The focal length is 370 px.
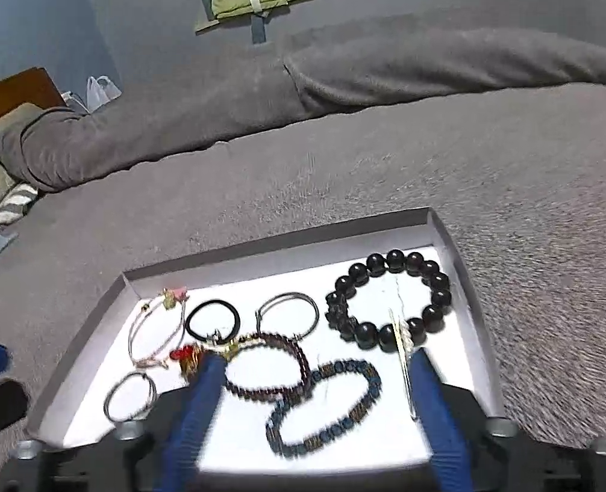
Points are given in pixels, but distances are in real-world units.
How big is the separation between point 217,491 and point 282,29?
233.2 centimetres

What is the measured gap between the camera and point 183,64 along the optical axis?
213.3 centimetres

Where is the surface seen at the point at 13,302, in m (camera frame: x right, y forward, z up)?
(-0.472, 0.463, -0.084)

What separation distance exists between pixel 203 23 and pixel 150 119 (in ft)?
5.202

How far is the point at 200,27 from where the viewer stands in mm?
1975

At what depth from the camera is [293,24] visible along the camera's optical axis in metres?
1.961

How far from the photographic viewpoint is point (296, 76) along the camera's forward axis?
2.263ft

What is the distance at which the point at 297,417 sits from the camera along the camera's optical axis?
192 mm

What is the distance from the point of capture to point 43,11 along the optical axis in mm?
1444

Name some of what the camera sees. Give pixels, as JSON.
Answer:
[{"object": "dark red bead bracelet", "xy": [268, 367]}, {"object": "black bead bracelet", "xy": [391, 302]}, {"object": "blue bead bracelet", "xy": [326, 410]}]

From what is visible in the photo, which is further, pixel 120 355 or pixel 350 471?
pixel 120 355

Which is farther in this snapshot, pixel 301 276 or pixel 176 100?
pixel 176 100

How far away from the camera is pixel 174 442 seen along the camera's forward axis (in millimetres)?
74

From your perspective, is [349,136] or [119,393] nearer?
[119,393]

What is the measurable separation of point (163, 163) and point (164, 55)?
5.977 feet

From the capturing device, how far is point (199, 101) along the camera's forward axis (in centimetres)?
79.2

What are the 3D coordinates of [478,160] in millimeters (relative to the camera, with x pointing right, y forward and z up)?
(196, 377, 98)

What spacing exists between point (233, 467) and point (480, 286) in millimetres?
192
